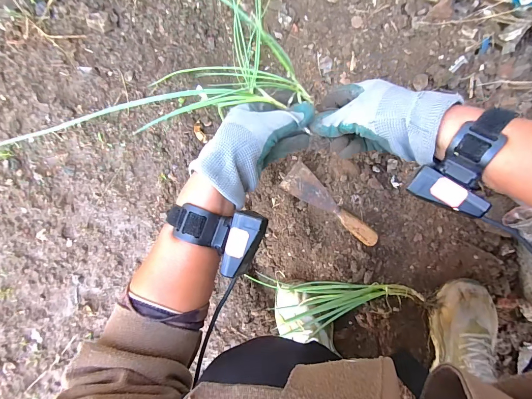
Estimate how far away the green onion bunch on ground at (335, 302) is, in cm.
54.5
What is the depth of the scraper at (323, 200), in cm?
53.1
